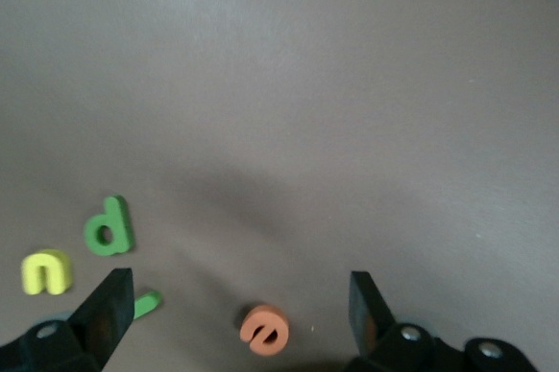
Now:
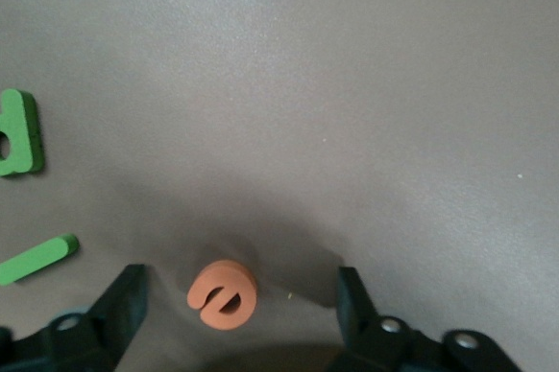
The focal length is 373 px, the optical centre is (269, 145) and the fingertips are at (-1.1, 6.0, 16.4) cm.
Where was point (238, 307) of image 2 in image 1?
[276, 339]
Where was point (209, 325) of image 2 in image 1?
[256, 352]
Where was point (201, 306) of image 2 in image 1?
[249, 339]
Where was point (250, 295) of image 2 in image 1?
[283, 330]
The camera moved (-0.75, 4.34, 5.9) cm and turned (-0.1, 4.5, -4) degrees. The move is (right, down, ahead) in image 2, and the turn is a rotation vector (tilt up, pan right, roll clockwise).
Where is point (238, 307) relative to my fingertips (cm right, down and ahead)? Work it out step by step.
In image 1: (276, 339)
Lens distortion: small
Corrected for the turn = (276, 339) rotated by (0.1, -4.5, 4) degrees = (233, 338)
Parallax in y = 338 - 307 = 31 px
Pixels from centre = 338 - 145 = 193 px
Depth = (focal length · move down - pixels from centre · move ahead) / parallax = (373 · 4.34 - 193 · 5.9) / 31 = (1618.82 - 1138.7) / 31 = 480.12 / 31 = 15.5 cm
Right of the camera = (x - centre x) · depth / focal length = (238 - 269) · 15.5 / 373 = -1.3 cm
Down from the camera = (y - centre y) · depth / focal length = (307 - 145) · 15.5 / 373 = 6.7 cm
From the fingertips = (right, down, depth) - fingertips = (-1.3, 6.7, 15.5) - (-1.1, 6.0, 16.4) = (-0.2, 0.7, -0.9) cm
Between the fingers? yes
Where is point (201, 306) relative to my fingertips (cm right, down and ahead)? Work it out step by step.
In image 1: (249, 339)
Lens distortion: small, but the parallax is too slight for a reliable depth
Estimated depth ≈ 14.5 cm
Right of the camera = (x - centre x) · depth / focal length = (201 - 269) · 14.5 / 373 = -2.6 cm
Down from the camera = (y - centre y) · depth / focal length = (306 - 145) · 14.5 / 373 = 6.3 cm
From the fingertips = (right, down, depth) - fingertips = (-2.6, 6.3, 14.5) - (-1.1, 6.0, 16.4) = (-1.5, 0.3, -1.9) cm
Between the fingers? yes
